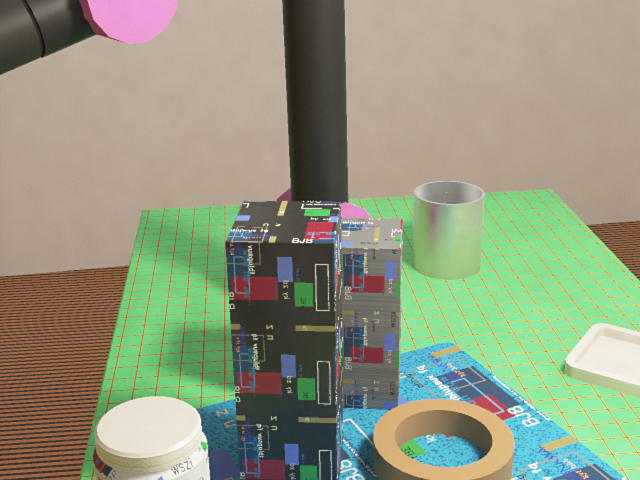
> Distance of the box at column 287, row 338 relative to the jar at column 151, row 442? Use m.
I get 0.118 meters.
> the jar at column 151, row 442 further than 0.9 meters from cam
No
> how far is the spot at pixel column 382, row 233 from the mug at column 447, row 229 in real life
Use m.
Straight line: 0.264 meters.
